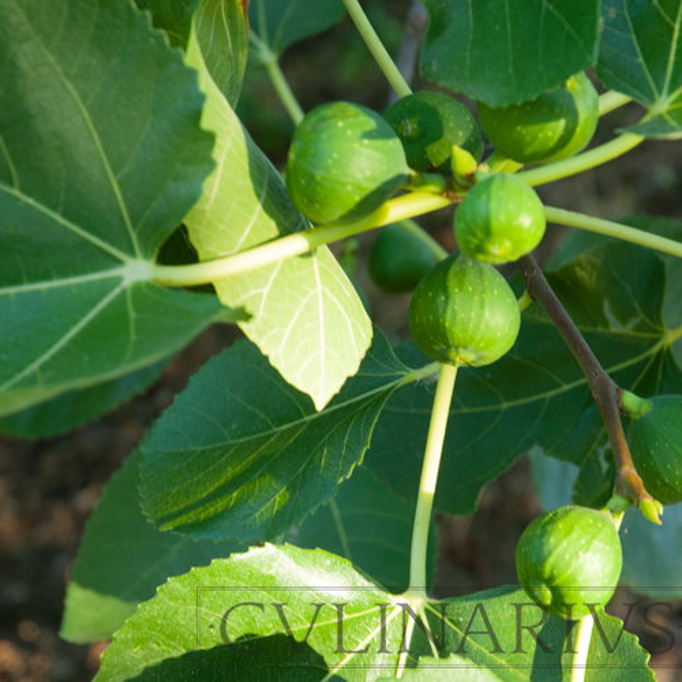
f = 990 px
Taking the large lobed leaf at (x=283, y=289) as the reference, the point at (x=195, y=473) is farther away by 6.1 centimetres.
The distance from the camera to the unripe fig at (x=344, y=164) is 22.8 centimetres.
The distance between the lens and the thin twig at (x=594, y=378) is 29.4 centimetres.
